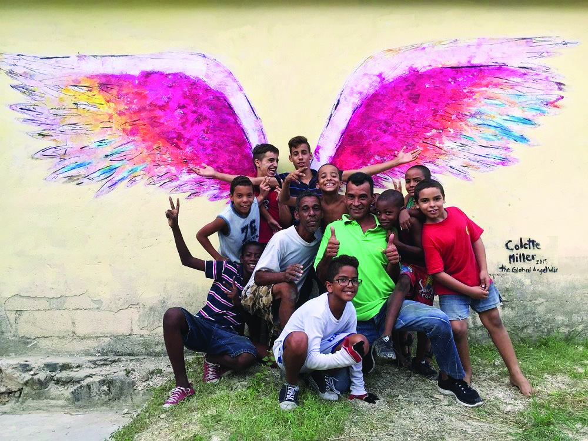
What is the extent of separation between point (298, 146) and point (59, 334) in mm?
2307

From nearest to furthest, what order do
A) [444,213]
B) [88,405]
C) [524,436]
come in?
1. [524,436]
2. [444,213]
3. [88,405]

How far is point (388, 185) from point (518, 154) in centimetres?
101

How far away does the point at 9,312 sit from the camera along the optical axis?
386cm

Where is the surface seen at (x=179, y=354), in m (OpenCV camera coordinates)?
(-0.68, 0.80, 3.00)

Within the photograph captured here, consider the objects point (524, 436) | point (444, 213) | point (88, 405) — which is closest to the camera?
point (524, 436)

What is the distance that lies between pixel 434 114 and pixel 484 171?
58cm

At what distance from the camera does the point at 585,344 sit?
3.79 m

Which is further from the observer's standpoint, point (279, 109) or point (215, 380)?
point (279, 109)

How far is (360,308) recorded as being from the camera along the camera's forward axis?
299cm

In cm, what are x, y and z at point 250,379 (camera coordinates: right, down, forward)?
(-27, 99, 316)

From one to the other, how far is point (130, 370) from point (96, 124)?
1850 millimetres

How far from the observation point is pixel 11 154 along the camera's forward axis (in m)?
3.86

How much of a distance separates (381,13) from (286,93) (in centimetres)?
94

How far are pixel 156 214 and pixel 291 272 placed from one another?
1.40 metres

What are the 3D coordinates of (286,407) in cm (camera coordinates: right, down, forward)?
(-4, 101, 273)

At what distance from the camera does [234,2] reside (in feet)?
12.6

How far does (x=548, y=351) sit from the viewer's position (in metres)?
3.65

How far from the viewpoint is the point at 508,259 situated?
383cm

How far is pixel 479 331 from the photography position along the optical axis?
3820 mm

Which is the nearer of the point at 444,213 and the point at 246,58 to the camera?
the point at 444,213

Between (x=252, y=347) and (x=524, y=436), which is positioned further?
(x=252, y=347)

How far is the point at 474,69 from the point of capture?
382 cm
